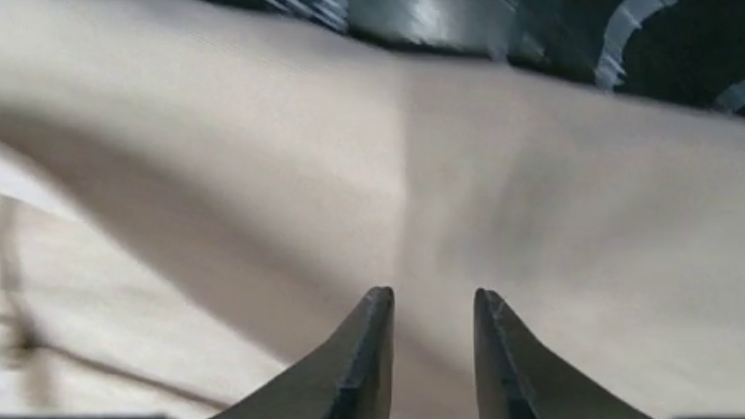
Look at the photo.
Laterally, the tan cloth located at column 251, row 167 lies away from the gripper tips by 1.9 inches left.
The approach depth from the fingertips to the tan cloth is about 1.7 inches.
